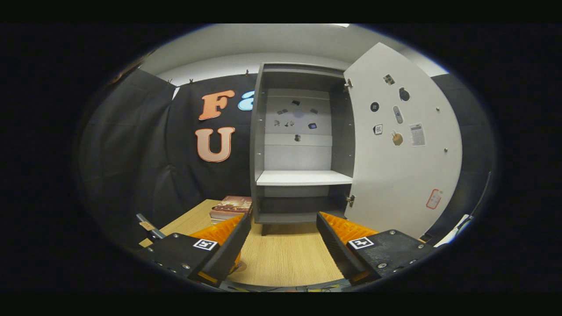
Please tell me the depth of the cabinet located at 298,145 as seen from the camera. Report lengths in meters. From the viewpoint of this photo, the cabinet located at 298,145 is 0.783 metres away.
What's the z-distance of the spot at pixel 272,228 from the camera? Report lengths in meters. The estimated depth of the spot at pixel 272,228 from the camera is 0.635 metres.
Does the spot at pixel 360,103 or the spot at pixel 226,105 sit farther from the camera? Between the spot at pixel 360,103 and the spot at pixel 226,105, the object deeper in the scene is the spot at pixel 226,105.
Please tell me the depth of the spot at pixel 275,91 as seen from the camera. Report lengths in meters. Relative to the camera, the spot at pixel 275,91 sits at a depth of 0.767 metres.
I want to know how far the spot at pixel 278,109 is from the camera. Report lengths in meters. The distance from the camera to the spot at pixel 278,109 is 0.771 metres.
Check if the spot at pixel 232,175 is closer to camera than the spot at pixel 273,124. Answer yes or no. No.
